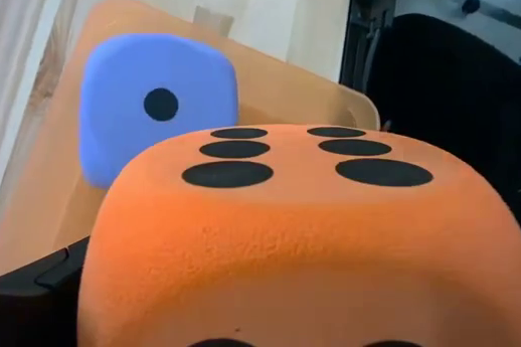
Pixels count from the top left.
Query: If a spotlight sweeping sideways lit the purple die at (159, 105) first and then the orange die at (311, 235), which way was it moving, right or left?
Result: Right.
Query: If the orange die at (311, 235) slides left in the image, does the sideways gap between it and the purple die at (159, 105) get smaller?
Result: Yes.
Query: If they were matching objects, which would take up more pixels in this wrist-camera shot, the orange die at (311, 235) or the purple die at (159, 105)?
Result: The orange die.
